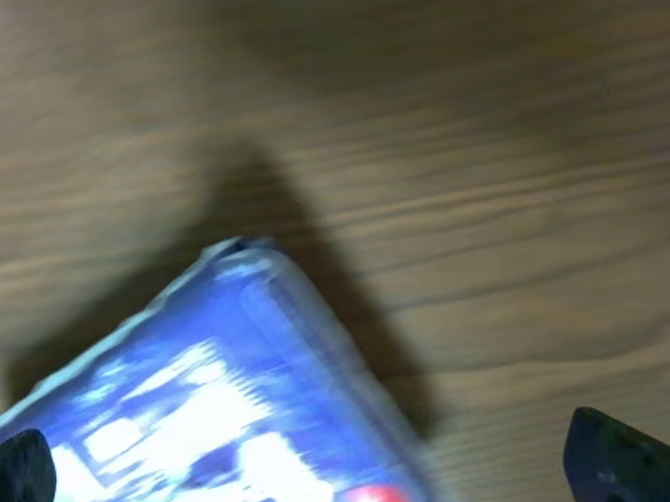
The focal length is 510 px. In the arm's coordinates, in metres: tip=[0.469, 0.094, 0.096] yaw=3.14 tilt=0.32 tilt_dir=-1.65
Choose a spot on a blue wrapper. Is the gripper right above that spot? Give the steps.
Blue wrapper: pixel (218, 421)
Going straight down, the gripper lands at: (291, 374)
Offset right in the image ≈ -0.023 m
Offset up in the image ≈ -0.016 m
Image right, in the arm's axes = (cos(yaw), sin(yaw)) = (cos(3.14), sin(3.14)) = (-1.000, 0.002)
Image up, in the arm's axes = (-sin(yaw), cos(yaw)) = (-0.002, -1.000)
Move = offset right × image right + offset up × image up = -0.023 × (-1.000, 0.002) + (-0.016) × (-0.002, -1.000) = (0.023, 0.016) m
New position = tip + move = (0.469, 0.094) + (0.023, 0.016) = (0.492, 0.110) m
Length of the move = √(0.023² + 0.016²) = 0.028 m
Lined up (within 0.02 m)? 0.028 ≥ 0.02, so no
